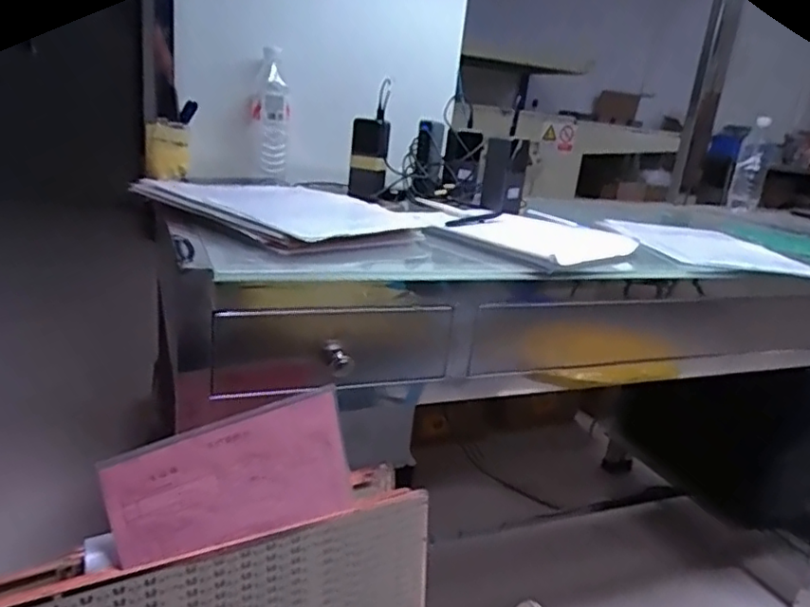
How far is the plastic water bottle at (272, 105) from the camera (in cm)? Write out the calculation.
Edge pixels: (270, 46), (270, 179)
Real size ≈ 23.5 cm
Size in the image = 179 - 46 = 133 px
Focal length ≈ 620 px
Depth = focal length * real size / size in the image = 620 * 23.5 / 133 = 109.5 cm
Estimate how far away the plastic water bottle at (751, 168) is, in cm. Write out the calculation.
Edge pixels: (765, 115), (740, 210)
Real size ≈ 23.8 cm
Size in the image = sqrt((765 - 740)^2 + (210 - 115)^2) = 98 px
Depth = focal length * real size / size in the image = 620 * 23.8 / 98 = 150.6 cm
